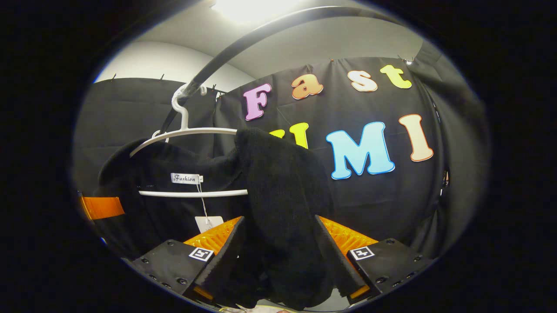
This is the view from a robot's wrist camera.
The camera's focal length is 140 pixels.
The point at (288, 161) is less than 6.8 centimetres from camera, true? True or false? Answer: False
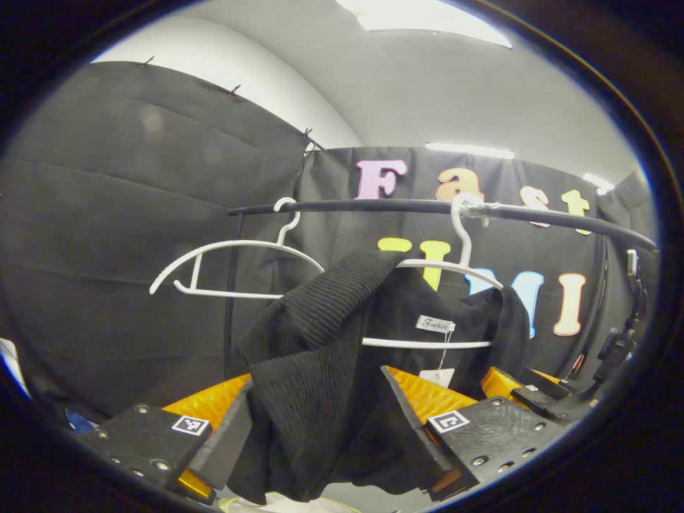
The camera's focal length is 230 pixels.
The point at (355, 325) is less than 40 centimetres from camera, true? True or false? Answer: True
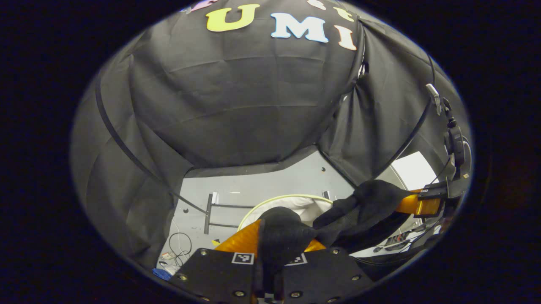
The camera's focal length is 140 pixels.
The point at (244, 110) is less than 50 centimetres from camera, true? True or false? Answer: False
